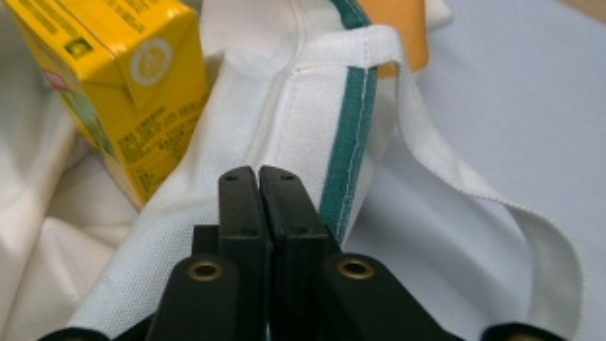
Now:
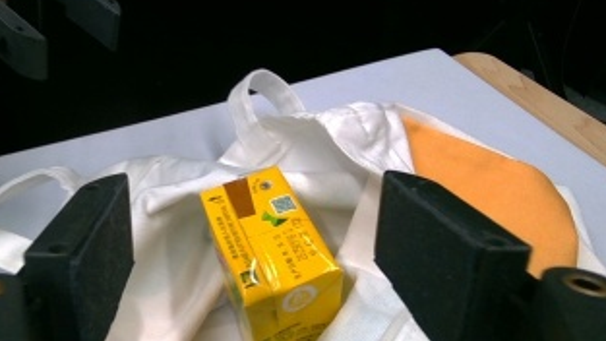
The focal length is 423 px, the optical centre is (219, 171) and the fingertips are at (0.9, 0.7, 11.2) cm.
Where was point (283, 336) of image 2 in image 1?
[149, 129]
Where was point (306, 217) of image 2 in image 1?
out of view
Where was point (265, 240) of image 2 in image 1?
[90, 3]
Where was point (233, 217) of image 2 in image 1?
out of view
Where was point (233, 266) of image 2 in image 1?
[52, 41]
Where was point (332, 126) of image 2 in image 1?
out of view
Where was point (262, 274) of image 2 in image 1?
[94, 38]
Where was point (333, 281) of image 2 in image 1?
[188, 31]
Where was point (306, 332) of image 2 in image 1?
[176, 121]
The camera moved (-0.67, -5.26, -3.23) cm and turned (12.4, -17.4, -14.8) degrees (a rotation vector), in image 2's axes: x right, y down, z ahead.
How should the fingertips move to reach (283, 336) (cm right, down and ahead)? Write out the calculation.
In image 1: (149, 129)
Lens distortion: small
Without the rotation = (149, 129) rotated by (-12.4, 17.4, 14.8) degrees = (279, 221)
Shift in y = 221 - 336 = -115 px
Pixels from centre = 221 - 171 = 50 px
Depth = (focal length · move down - pixels from centre · move ahead) / shift = (423 · (-5.26) - 50 · (-3.23)) / (-115) = (-2224.98 - (-161.5)) / (-115) = -2063.48 / (-115) = 17.9 cm
Right of the camera = (x - centre x) · depth / focal length = (283 - 219) · 17.9 / 423 = 2.7 cm
Down from the camera = (y - centre y) · depth / focal length = (336 - 171) · 17.9 / 423 = 7.0 cm
Offset = (right, down, depth) - fingertips = (2.7, 7.0, 17.9) - (0.9, 0.7, 11.2) = (1.8, 6.3, 6.7) cm
Is that point where the fingertips would close? no
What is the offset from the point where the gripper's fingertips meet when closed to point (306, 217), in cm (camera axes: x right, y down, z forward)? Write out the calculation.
In image 1: out of view, so can't triangulate
Depth ≈ 17.5 cm
Right of the camera = (x - centre x) · depth / focal length = (306 - 219) · 17.5 / 423 = 3.6 cm
Down from the camera = (y - centre y) · depth / focal length = (217 - 171) · 17.5 / 423 = 1.9 cm
Offset = (right, down, depth) - fingertips = (3.6, 1.9, 17.5) - (0.9, 0.7, 11.2) = (2.7, 1.2, 6.3) cm
Is that point where the fingertips would close? no
